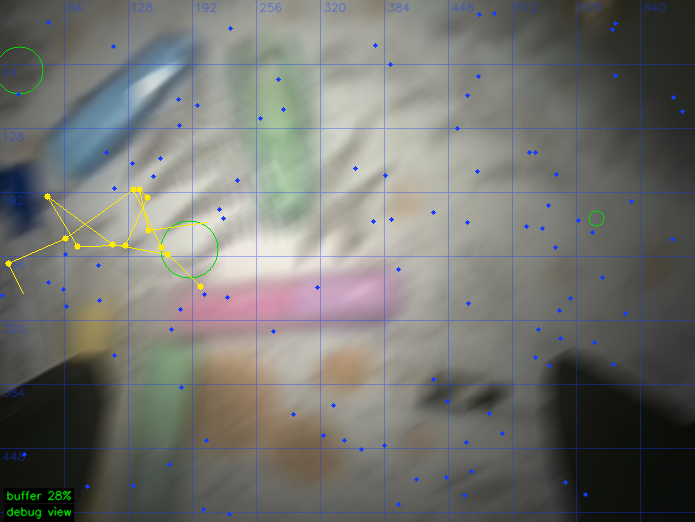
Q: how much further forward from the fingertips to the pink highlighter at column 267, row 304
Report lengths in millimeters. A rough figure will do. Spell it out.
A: one hundred thirty-five millimetres
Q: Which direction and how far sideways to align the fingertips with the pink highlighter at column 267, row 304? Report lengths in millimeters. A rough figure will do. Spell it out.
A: left by twenty-eight millimetres
